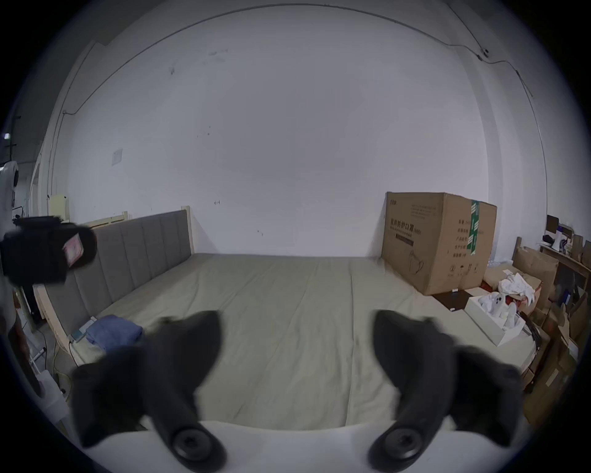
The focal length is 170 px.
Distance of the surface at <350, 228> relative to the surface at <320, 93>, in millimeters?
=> roughly 1037 mm
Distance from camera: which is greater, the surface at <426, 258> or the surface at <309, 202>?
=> Looks like the surface at <309, 202>.
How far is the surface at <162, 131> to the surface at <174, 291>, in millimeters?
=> Roughly 1407 mm in a straight line.
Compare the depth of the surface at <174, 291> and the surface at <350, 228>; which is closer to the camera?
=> It's the surface at <174, 291>.
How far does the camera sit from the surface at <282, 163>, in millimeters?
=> The camera is 1133 mm from the surface at <282, 163>.
